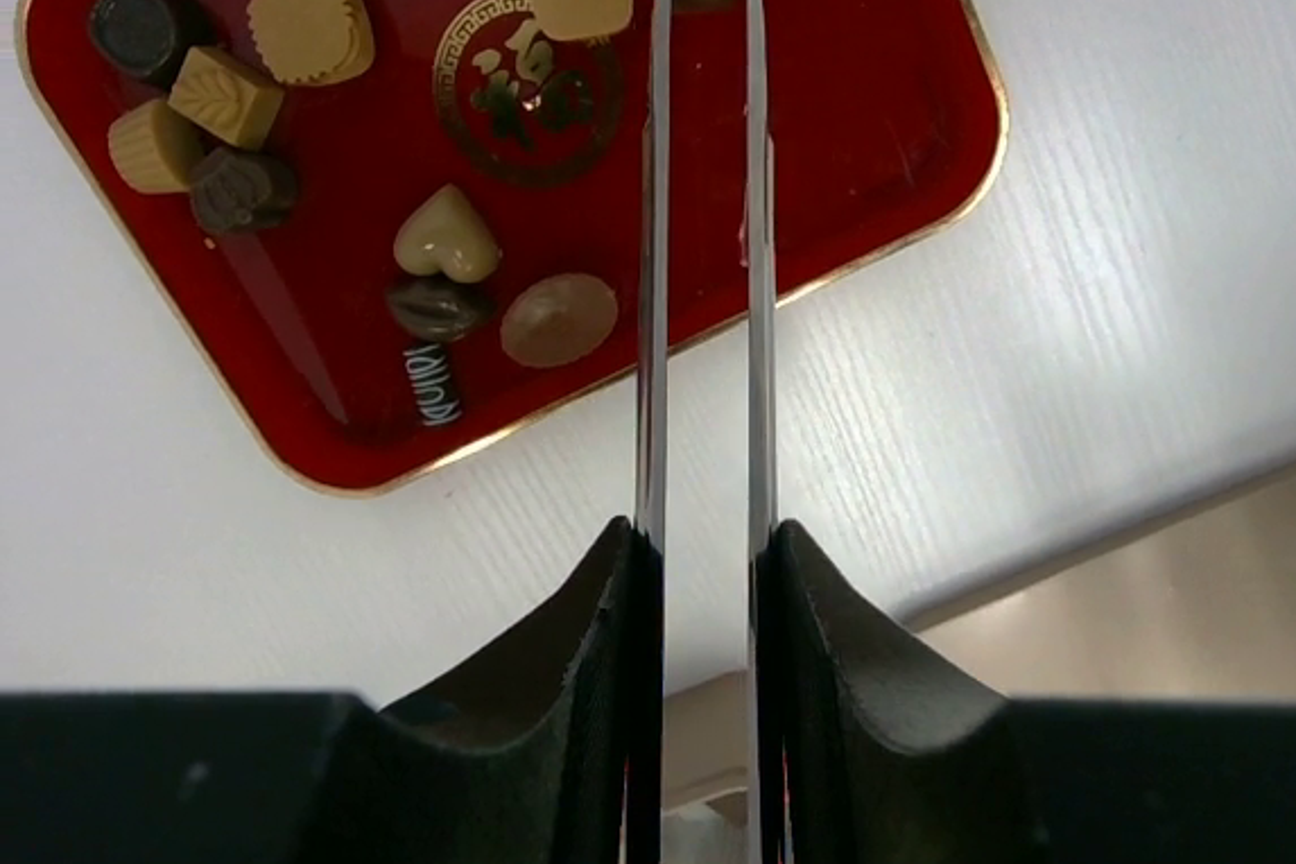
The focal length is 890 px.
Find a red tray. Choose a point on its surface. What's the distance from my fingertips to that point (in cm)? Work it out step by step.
Where the fingertips would meet: pixel (705, 541), depth ≈ 14.9 cm
Red tray: pixel (887, 98), depth ≈ 25.7 cm
Forward = object depth - fingertip depth = 25.7 - 14.9 = 10.8 cm
Right of the fingertips ≈ 5.0 cm
Down from the fingertips ≈ -11.5 cm
Total distance = √(forward² + right² + down²) = √(10.8² + 5.0² + (-11.5)²) = 16.5 cm
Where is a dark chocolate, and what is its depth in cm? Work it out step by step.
Position in the image: (439, 308)
Opposite edges: (392, 309), (494, 309)
Apparent size = 494 - 392 = 102 px
Actual size ≈ 3.0 cm
Depth = focal length × actual size / apparent size = 890 × 3.0 / 102 = 26.2 cm
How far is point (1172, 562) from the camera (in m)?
0.300
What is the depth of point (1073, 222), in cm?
26.8
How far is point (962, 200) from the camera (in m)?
0.247
